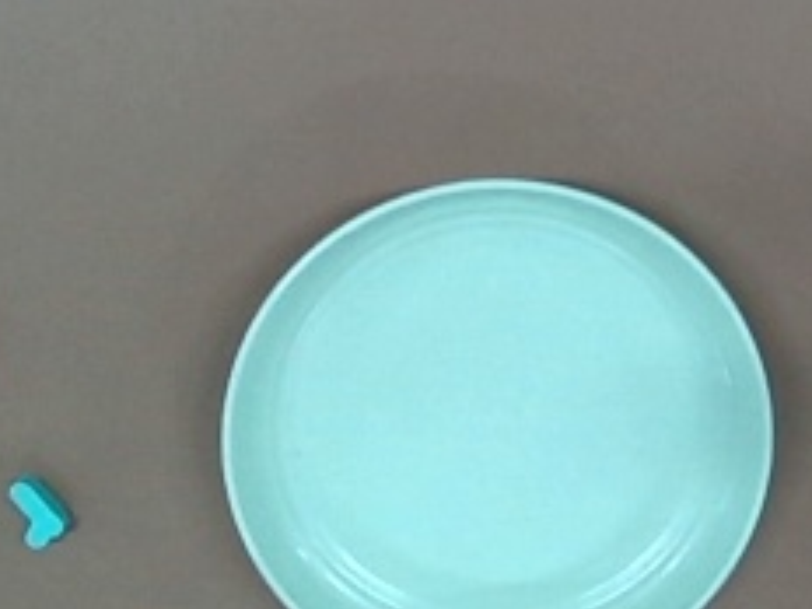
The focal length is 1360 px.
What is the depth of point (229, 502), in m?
0.515
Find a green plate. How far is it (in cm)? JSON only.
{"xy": [502, 435], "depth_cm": 51.0}
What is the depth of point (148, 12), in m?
0.472
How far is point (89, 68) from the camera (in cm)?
47.5
